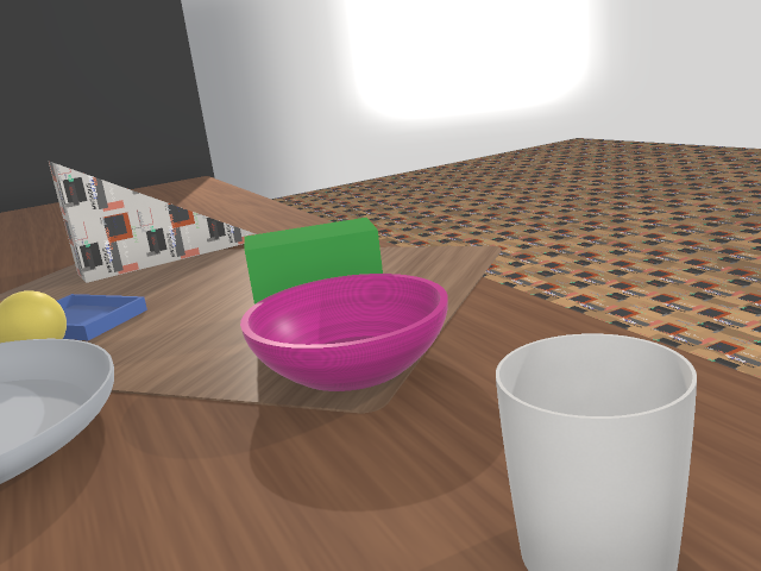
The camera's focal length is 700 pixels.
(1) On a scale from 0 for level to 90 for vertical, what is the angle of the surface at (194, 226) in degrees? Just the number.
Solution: 90
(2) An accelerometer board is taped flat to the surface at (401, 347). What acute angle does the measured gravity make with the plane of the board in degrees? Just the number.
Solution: 19
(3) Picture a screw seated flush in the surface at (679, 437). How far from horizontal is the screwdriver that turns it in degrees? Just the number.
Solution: 3
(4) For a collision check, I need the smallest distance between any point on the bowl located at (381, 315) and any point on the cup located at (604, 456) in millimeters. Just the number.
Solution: 100
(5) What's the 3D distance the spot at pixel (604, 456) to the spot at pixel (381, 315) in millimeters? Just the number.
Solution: 237
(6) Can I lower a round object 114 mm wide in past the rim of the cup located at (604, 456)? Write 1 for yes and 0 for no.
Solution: 0
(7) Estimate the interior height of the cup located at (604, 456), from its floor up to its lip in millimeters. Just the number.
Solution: 57
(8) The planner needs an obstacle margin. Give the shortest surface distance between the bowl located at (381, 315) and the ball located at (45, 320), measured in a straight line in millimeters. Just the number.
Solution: 142
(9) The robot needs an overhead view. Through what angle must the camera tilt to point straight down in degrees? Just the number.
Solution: 72
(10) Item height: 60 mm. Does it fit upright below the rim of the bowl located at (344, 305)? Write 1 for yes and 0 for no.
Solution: 0
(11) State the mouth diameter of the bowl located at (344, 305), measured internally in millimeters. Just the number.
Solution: 101
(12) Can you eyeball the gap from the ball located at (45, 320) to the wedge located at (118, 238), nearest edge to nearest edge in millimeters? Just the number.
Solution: 150
